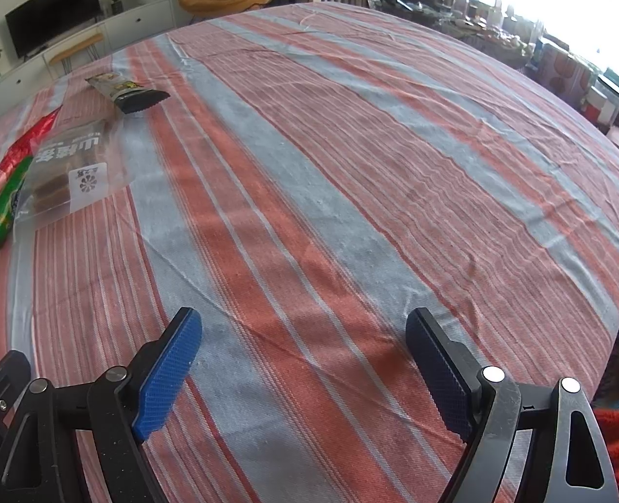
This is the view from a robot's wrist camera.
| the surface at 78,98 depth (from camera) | 0.263 m |
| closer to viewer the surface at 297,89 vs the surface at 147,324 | The surface at 147,324 |
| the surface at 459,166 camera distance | 0.177 m |
